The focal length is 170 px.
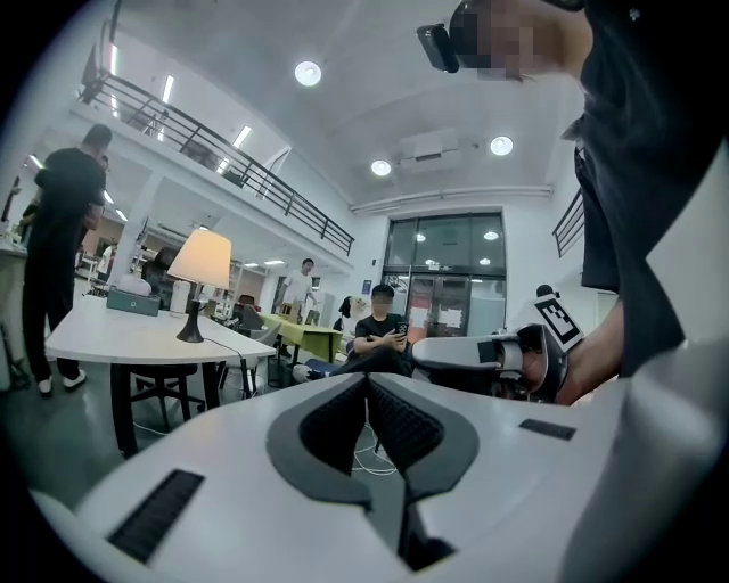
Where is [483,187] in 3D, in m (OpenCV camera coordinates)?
(3.197, -2.810, 3.695)

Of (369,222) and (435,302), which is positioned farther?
(369,222)

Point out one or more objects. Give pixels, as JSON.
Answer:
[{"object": "lamp", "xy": [201, 259]}, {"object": "white table", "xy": [80, 333]}, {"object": "standing person", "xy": [64, 228]}, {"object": "seated person", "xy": [383, 335]}]

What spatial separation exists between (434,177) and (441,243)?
1953mm

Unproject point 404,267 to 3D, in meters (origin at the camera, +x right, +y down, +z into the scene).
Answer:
(1.194, -0.726, 5.031)

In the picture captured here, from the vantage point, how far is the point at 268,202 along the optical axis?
10.833ft

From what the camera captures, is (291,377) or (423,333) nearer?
(291,377)

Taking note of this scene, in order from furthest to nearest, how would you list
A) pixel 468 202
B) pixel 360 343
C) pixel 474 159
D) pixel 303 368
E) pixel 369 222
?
pixel 369 222 > pixel 468 202 > pixel 474 159 > pixel 360 343 > pixel 303 368

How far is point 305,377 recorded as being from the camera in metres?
0.995

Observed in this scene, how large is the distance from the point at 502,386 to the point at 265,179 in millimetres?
4593

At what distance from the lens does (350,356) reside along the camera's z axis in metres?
1.276

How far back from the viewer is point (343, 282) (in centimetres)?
564.8

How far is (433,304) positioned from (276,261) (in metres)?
4.961

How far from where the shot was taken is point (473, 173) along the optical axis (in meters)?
3.720

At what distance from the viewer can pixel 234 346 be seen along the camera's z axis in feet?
1.680

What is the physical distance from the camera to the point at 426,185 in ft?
14.910

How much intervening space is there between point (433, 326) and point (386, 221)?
354.7 cm

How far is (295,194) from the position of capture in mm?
3805
